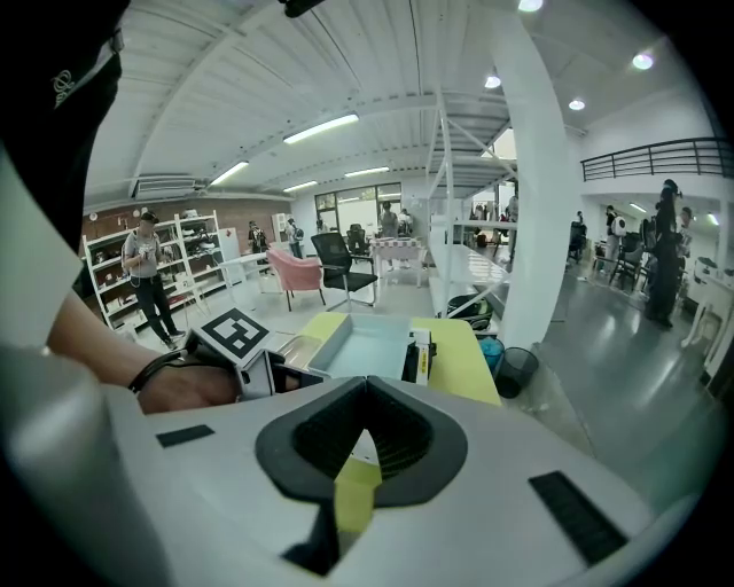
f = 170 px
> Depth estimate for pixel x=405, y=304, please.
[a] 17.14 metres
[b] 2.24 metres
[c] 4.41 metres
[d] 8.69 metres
[b]
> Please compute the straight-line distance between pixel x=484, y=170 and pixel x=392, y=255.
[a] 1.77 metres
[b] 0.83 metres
[a]
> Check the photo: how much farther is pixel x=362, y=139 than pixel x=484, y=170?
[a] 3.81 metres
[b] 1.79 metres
[b]
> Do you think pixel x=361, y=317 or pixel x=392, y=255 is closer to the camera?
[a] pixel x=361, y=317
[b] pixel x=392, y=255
[a]
